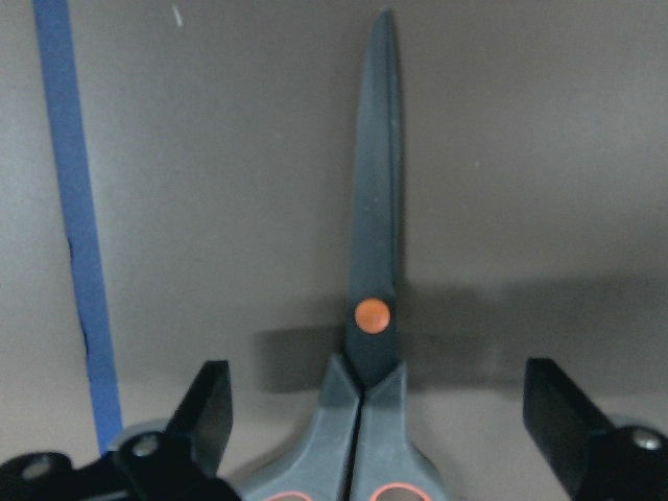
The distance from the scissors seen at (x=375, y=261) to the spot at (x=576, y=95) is 2.8 inches.
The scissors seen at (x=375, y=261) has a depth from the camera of 5.6 inches.
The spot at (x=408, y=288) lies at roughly 5.7 inches from the camera.
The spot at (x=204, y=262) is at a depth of 5.8 inches.
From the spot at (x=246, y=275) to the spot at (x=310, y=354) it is 1.3 inches.
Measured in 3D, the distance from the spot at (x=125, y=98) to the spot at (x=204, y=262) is 2.0 inches.
